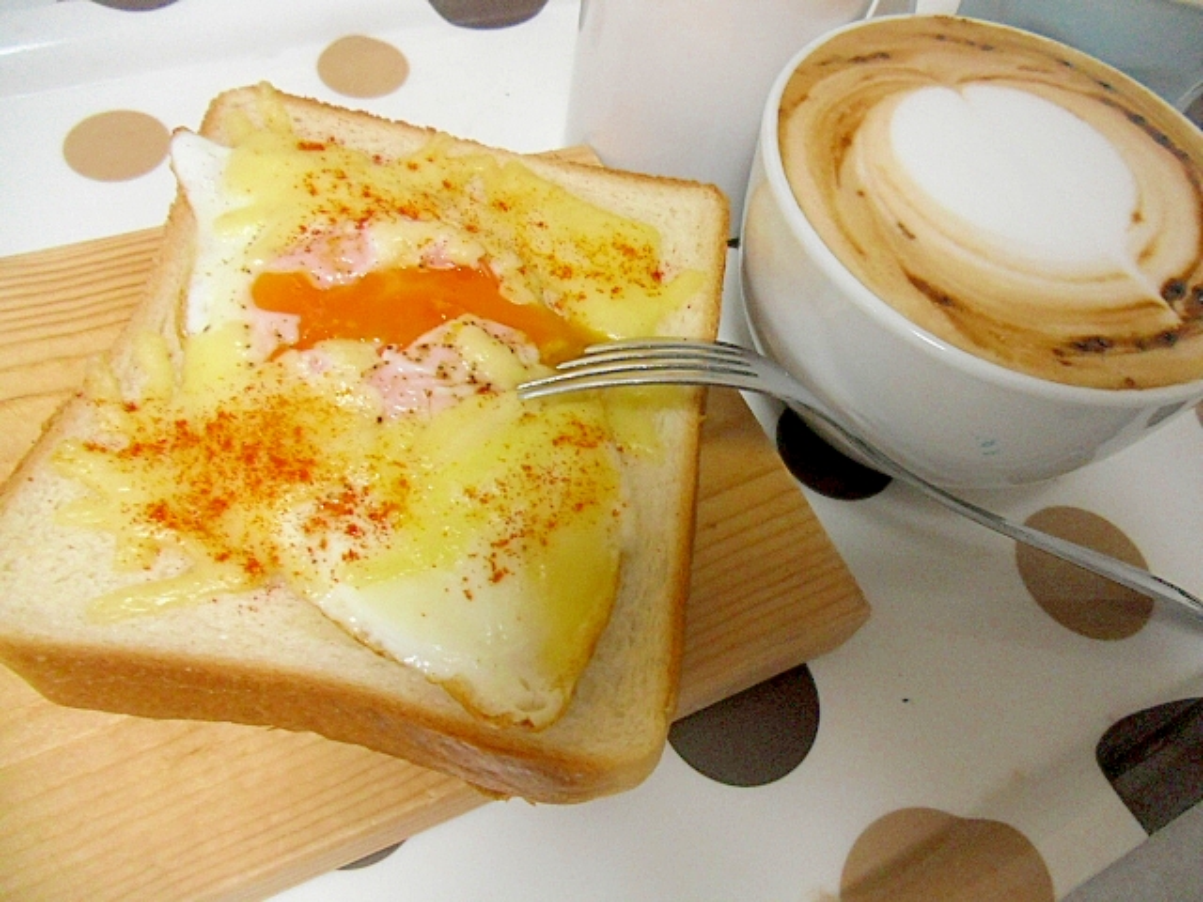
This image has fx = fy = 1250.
[request] Work out how far the fried egg is from the camera's viewpoint.
1) 19.6 cm
2) 39.1 cm
[reply] 1)
[request] How far from the camera would you say the egg white is?
1) 67.2 cm
2) 129.3 cm
3) 18.2 cm
4) 35.0 cm
[reply] 3)
[request] Work out how far the fried egg @ 384,410 is from the fork tines @ 643,367.
1) 4.2 cm
2) 6.2 cm
3) 2.8 cm
4) 1.9 cm
[reply] 1)
[request] does the egg yolk exceed 40 cm in distance from the camera
1) No
2) Yes
[reply] 1)
[request] the camera and the fork tines less than 40 cm apart?
1) No
2) Yes
[reply] 2)
[request] What's the additional depth of the point at 920,654 compared with the point at 106,527?
1) 4.8 cm
2) 10.4 cm
3) 3.2 cm
4) 7.0 cm
[reply] 3)
